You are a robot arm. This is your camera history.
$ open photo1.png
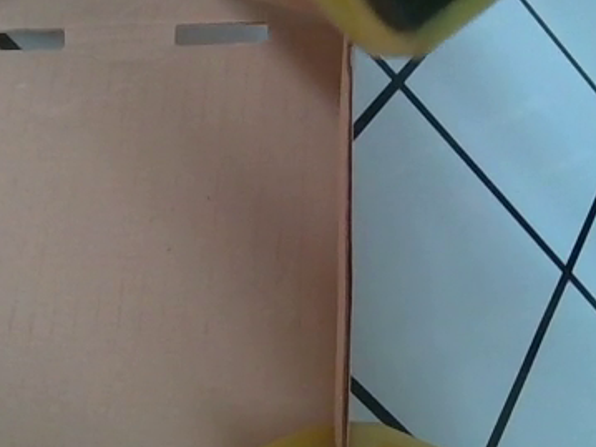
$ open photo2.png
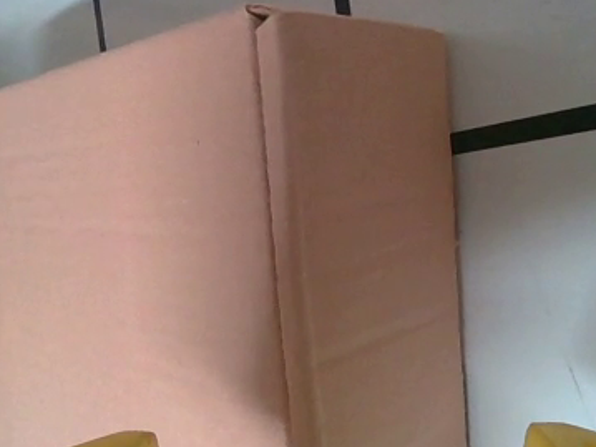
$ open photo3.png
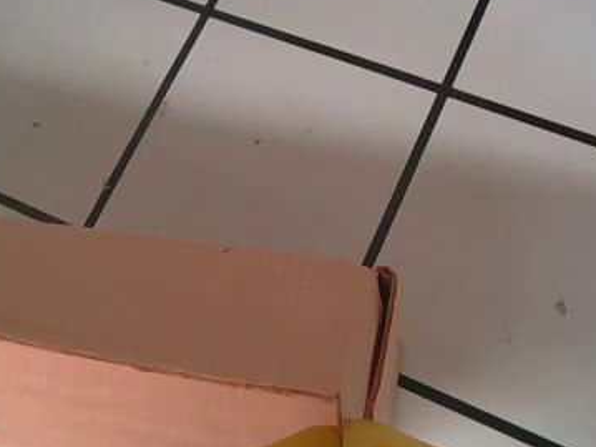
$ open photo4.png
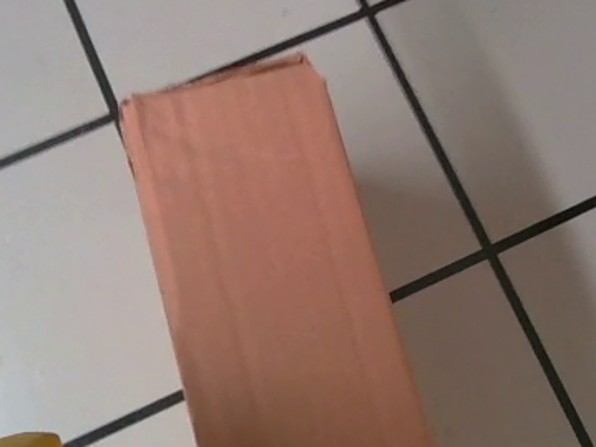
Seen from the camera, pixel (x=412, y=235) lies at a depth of 23.0 cm.
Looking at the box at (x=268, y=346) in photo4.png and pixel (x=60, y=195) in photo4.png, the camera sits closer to the box at (x=268, y=346) in photo4.png.
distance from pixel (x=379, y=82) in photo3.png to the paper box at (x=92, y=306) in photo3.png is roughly 15.8 cm
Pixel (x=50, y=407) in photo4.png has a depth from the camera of 21.9 cm.
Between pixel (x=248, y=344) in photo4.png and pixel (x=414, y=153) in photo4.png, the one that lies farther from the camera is pixel (x=414, y=153) in photo4.png.
